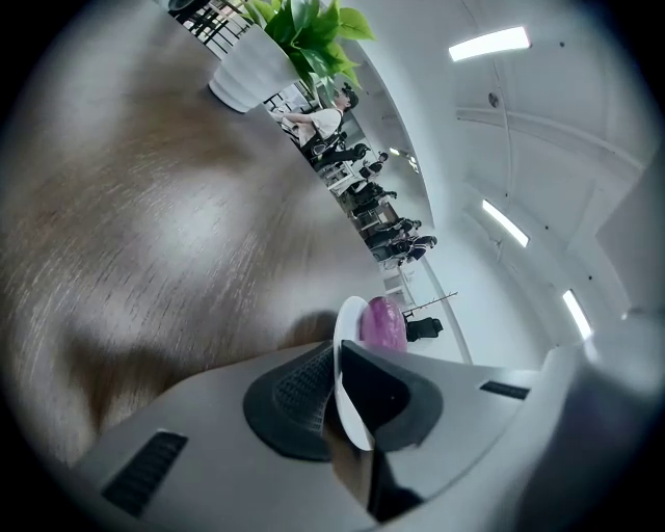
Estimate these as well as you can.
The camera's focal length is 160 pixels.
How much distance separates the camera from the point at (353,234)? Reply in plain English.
Its depth is about 1.4ft.

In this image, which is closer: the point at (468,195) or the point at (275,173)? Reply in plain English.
The point at (275,173).

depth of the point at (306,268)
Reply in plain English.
It's about 0.5ft away.

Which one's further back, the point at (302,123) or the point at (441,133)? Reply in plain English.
The point at (441,133) is deeper.

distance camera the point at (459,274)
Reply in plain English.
Maybe 10.5ft.

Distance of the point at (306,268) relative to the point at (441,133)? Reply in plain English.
About 14.2ft, straight-line.

